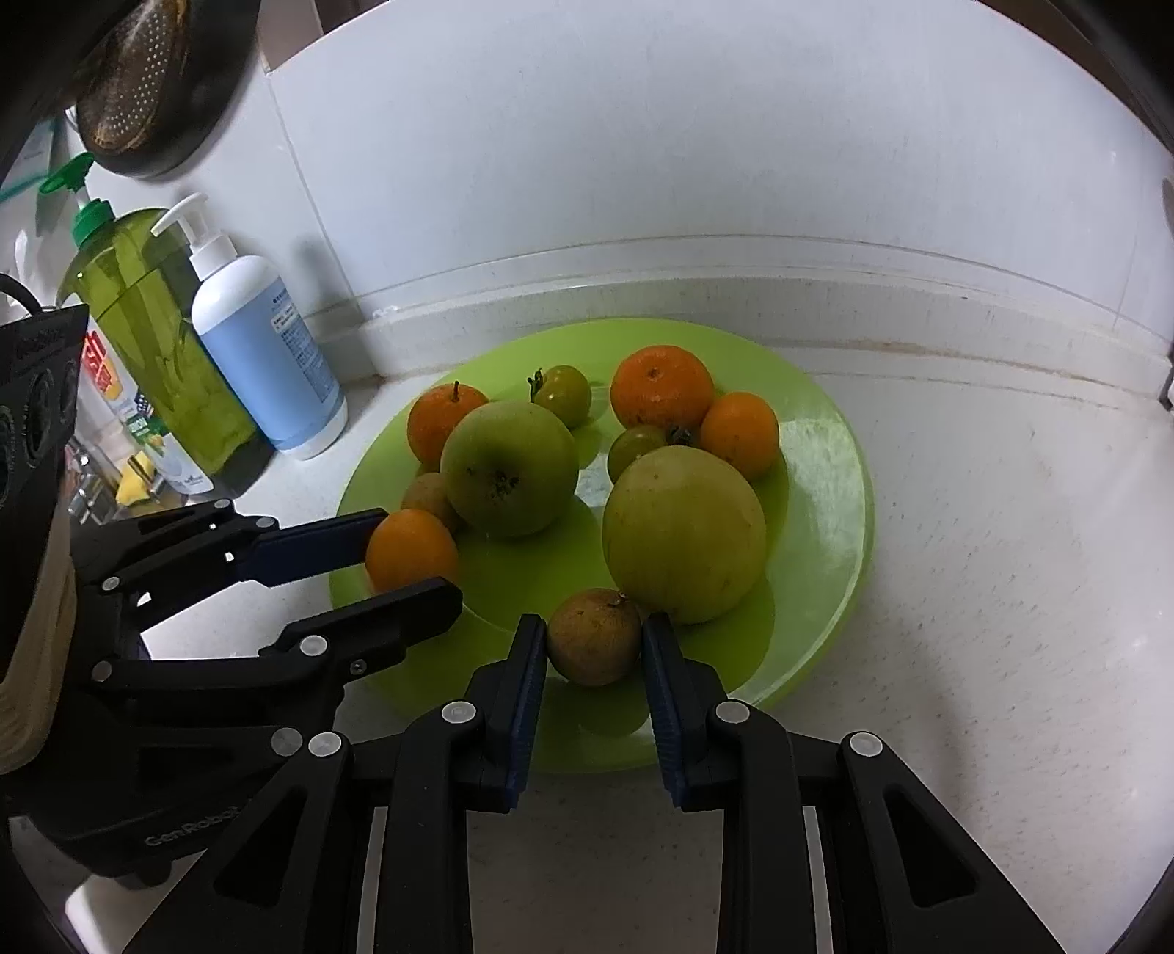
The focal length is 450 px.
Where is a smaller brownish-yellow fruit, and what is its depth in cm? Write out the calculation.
Location: (593, 634)
Edges: (593, 588), (593, 686)
Apparent size = 686 - 588 = 98 px
Real size ≈ 2.6 cm
Distance from the camera = focal length * real size / apparent size = 450 * 2.6 / 98 = 11.9 cm
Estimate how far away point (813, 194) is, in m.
0.177
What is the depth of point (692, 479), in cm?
11.8
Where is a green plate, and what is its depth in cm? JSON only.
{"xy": [764, 643], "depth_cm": 12.1}
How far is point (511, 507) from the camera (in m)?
0.151
